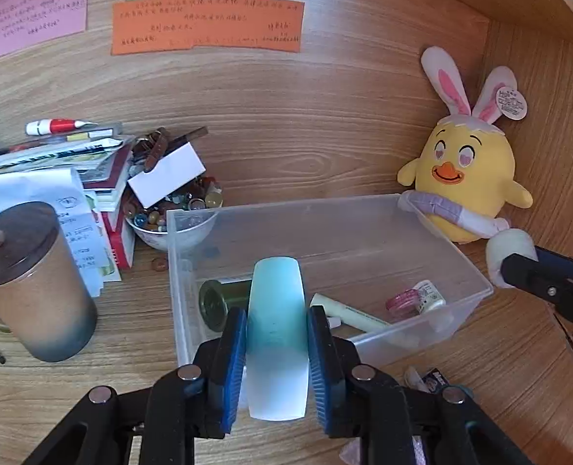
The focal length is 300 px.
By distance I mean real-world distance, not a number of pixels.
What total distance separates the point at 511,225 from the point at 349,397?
40.0 centimetres

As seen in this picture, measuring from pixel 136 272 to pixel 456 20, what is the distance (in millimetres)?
551

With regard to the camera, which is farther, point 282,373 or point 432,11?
point 432,11

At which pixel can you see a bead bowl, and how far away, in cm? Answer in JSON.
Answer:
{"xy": [150, 237], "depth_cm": 27.2}

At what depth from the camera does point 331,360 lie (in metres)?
0.083

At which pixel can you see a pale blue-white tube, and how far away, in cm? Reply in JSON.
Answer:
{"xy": [276, 316], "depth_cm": 11.4}

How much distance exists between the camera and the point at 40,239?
0.484ft

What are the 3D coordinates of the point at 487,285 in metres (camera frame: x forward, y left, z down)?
(0.221, -0.181, 0.046)

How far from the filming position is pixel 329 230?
0.323 meters

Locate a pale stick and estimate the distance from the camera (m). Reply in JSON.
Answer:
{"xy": [351, 313], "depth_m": 0.257}

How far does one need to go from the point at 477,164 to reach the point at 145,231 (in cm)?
38.7

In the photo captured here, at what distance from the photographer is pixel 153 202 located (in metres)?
0.271

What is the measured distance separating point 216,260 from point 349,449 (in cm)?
22.0

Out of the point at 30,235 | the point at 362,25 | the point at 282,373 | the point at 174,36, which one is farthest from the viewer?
the point at 362,25

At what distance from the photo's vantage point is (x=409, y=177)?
1.415 ft

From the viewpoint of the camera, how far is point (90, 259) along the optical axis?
0.813ft

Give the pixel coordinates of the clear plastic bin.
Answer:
[468, 267]

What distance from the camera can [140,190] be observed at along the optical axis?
0.262 metres

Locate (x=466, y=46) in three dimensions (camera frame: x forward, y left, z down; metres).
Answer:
(0.338, -0.282, -0.291)

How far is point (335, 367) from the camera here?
0.079 m

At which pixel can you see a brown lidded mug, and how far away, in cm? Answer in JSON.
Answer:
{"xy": [32, 287], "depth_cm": 14.4}

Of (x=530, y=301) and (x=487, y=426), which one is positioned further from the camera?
(x=530, y=301)
